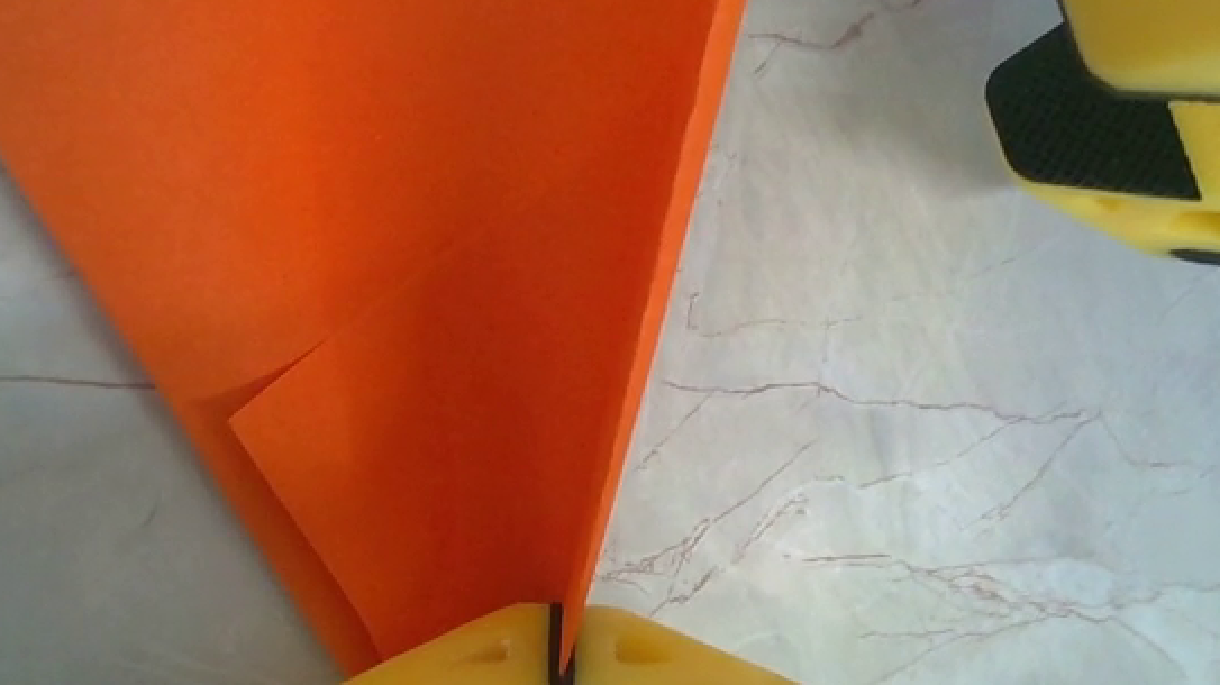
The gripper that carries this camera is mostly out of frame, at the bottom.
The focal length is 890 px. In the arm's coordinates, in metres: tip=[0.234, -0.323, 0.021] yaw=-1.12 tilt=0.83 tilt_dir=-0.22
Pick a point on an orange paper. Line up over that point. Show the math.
Orange paper: at (347, 68)
Spot straight below the gripper: (537, 650)
Gap right in the picture ≈ -0.026 m
Gap up in the picture ≈ 0.058 m
Picture right, in the arm's axes = (cos(yaw), sin(yaw)) = (cos(-1.12), sin(-1.12)) = (0.436, -0.900)
Picture up, in the arm's axes = (-sin(yaw), cos(yaw)) = (0.900, 0.436)
Move = gap right × picture right + gap up × picture up = -0.026 × (0.436, -0.900) + 0.058 × (0.900, 0.436) = (0.041, 0.049) m
New position = tip + move = (0.234, -0.323) + (0.041, 0.049) = (0.275, -0.274) m
Distance to move = √(0.041² + 0.049²) = 0.064 m
Lined up before the move (within 0.02 m)? 0.064 ≥ 0.02, so no
